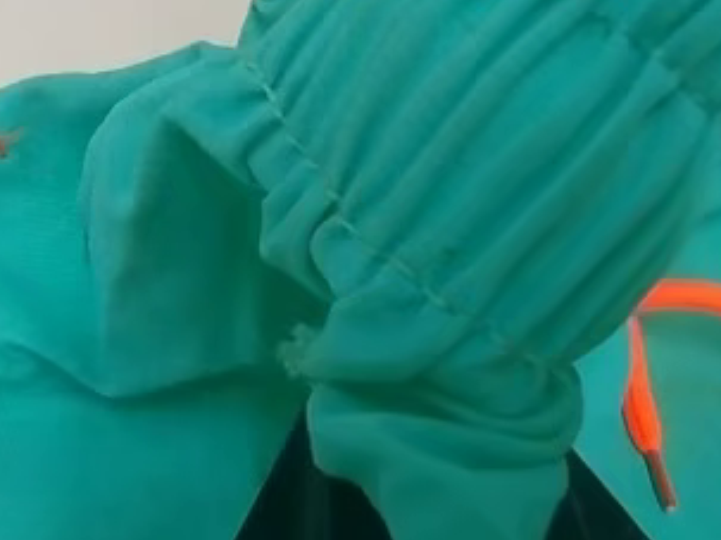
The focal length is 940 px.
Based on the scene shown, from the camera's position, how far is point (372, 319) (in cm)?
6.6

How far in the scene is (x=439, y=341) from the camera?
0.064 m

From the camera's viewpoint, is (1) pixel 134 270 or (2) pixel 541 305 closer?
(2) pixel 541 305

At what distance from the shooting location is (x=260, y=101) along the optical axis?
0.241ft

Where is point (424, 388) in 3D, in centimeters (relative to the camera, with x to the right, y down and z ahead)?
(0.4, 0.8, 6.6)

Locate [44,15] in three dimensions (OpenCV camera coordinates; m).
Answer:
(-0.085, -0.068, 0.248)

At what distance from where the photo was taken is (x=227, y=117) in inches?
2.96

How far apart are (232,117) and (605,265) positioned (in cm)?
3.1

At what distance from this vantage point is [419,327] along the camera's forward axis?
65 millimetres

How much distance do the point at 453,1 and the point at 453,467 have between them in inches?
1.27

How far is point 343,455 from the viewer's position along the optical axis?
65 mm

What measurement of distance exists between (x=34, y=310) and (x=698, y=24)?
0.078m

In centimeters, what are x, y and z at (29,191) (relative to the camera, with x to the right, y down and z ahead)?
(-4.0, -1.0, 11.3)

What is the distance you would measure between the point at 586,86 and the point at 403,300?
19mm

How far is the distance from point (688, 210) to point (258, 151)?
32 mm

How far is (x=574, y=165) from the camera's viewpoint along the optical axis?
63mm

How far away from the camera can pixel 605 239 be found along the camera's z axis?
0.064 metres

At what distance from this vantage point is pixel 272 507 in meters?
0.064

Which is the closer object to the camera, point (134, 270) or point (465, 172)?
point (465, 172)

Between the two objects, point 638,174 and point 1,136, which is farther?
point 1,136
